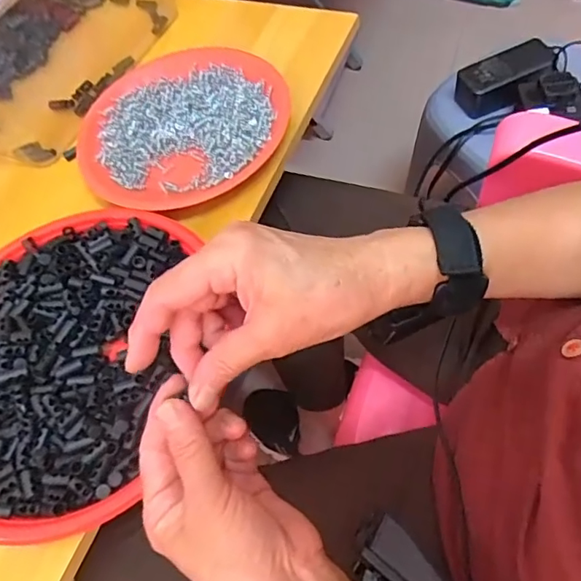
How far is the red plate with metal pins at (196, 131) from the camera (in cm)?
48.4
